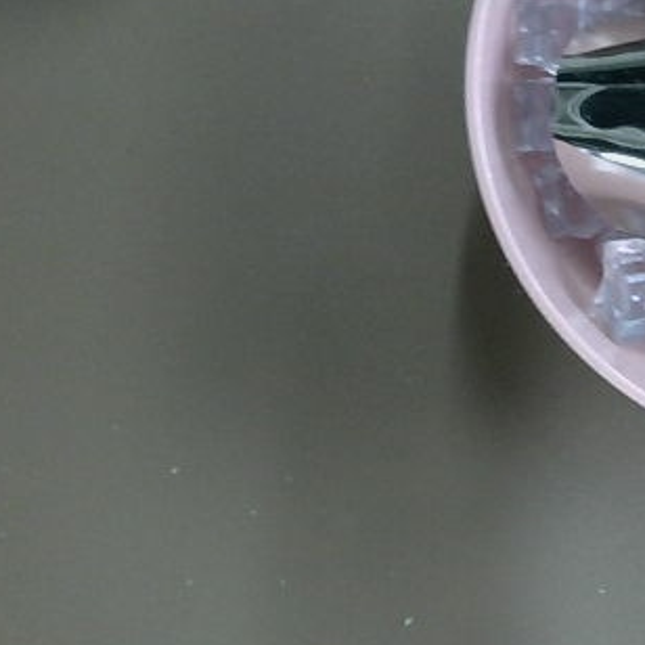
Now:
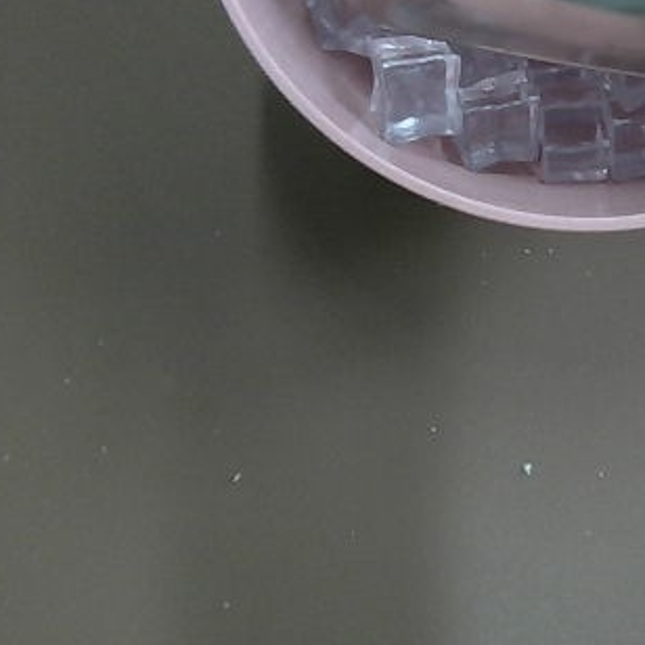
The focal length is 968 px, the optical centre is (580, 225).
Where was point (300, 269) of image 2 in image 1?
[483, 421]
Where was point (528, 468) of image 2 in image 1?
out of view
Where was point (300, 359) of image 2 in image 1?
[476, 510]
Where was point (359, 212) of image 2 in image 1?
[544, 371]
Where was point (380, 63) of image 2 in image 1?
[611, 262]
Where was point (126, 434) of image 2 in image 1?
[302, 569]
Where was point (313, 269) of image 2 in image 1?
[495, 423]
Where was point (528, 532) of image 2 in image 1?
out of view
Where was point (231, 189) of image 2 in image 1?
[423, 338]
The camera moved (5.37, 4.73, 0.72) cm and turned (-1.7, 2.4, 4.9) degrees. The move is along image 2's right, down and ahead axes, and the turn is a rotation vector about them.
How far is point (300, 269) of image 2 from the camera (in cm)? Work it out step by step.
Match in image 1: (483, 421)
Lens distortion: small
With the camera's turn undone = (483, 421) rotated by (1.7, -2.4, -4.9) degrees = (458, 401)
Disparity in x = 458 − 300 = 158 px
Pixels from centre = 458 − 580 = -122 px
Depth = (focal length × move right − pixels from centre × move ahead) ÷ disparity = (968 × 5.37 − (-122) × 0.72) ÷ 158 = (5198.16 − (-87.84)) ÷ 158 = 5286 ÷ 158 = 33.5 cm
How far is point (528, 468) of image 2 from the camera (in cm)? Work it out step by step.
Match in image 1: out of view, so can't triangulate
Depth ≈ 33.5 cm
